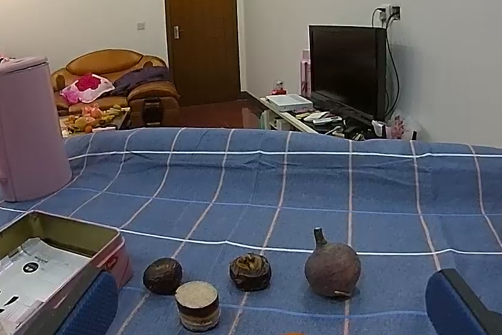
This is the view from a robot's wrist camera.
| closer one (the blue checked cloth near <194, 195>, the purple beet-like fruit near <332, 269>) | purple beet-like fruit |
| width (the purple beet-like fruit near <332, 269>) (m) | 0.047 |
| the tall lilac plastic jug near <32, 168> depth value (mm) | 499 |
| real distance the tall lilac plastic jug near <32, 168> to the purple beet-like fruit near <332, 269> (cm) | 47.8 |
